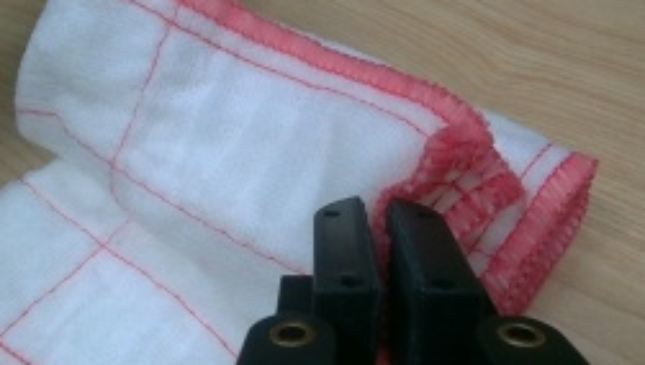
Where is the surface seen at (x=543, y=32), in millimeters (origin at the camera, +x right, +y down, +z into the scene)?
(75, -51, 194)

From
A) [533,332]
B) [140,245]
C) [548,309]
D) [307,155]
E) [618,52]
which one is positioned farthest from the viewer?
[618,52]

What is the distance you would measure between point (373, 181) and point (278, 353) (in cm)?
4.3

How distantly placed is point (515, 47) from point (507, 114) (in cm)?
3.2

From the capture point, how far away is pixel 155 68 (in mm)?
135

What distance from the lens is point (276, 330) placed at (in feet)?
0.232

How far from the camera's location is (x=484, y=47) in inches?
7.58

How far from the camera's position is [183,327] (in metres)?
0.129

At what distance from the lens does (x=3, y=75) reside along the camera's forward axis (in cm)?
22.2

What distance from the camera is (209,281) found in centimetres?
13.3

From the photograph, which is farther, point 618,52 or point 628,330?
point 618,52

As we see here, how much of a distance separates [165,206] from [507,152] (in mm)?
79

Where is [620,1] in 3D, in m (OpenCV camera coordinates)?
(0.103, -0.062, 0.198)

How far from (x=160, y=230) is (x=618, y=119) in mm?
132

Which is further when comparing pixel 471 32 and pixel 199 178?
pixel 471 32

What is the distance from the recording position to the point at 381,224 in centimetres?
9.9

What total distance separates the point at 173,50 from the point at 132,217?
0.049 meters

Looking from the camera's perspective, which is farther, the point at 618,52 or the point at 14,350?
the point at 618,52

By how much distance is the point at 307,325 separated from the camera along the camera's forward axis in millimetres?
71

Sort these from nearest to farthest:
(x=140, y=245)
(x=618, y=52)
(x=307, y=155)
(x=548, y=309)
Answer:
1. (x=307, y=155)
2. (x=548, y=309)
3. (x=140, y=245)
4. (x=618, y=52)

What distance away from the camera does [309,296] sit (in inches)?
3.27

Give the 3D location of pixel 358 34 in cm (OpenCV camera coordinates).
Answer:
(1.3, -5.3, 20.6)

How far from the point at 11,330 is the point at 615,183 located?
166 millimetres
